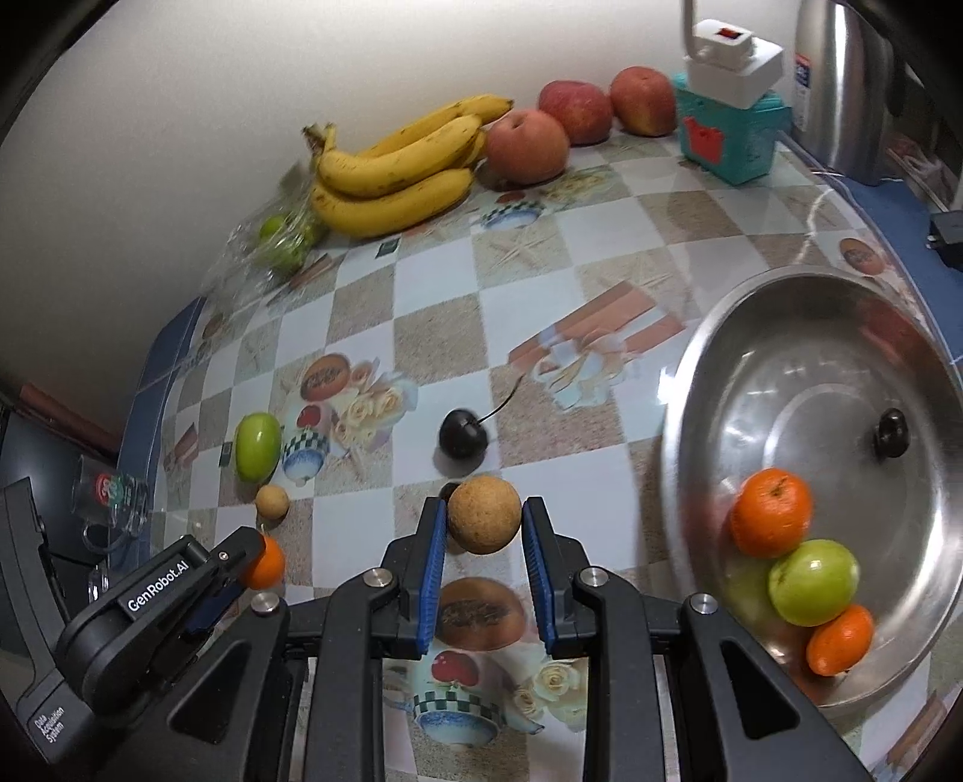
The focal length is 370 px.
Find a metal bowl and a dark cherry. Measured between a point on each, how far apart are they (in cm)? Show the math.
Metal bowl: at (787, 378), depth ~ 15.0 cm
Dark cherry: at (463, 438), depth ~ 18.4 cm
Difference in the image plane ~ 18.0 cm
Depth difference = 18.4 - 15.0 = 3.4 cm
Distance = sqrt(difference in the image plane**2 + depth difference**2) = sqrt(18.0**2 + 3.4**2) = 18.3 cm
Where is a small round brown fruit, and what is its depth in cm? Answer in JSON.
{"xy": [483, 506], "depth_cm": 11.3}
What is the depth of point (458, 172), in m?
0.271
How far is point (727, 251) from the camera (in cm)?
18.7
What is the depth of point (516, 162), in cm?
24.6
